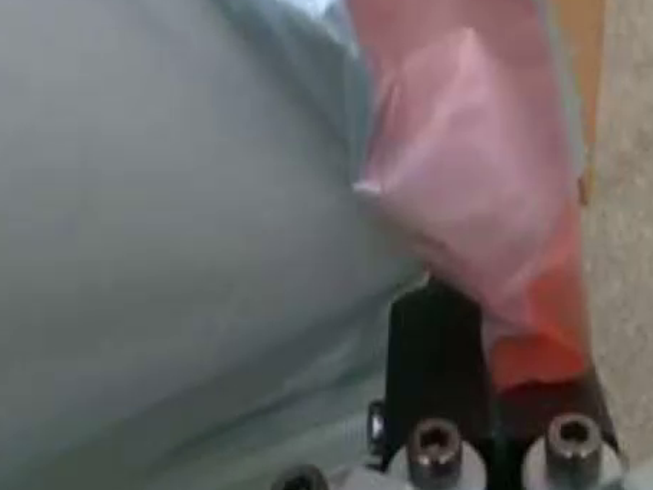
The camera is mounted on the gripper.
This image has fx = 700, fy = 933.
how far away is the surface at (433, 482) from the camera in this shot
Give it in centimeters. -> 8.9
How far off is the surface at (617, 365) from whoever took this picture in centimeters? -> 36.8
From where the camera sits, does the surface at (599, 286) lie nearer than the surface at (458, 457)? -> No
Next: the surface at (629, 33) or the surface at (603, 329), which is closer to the camera? -> surface at (603, 329)
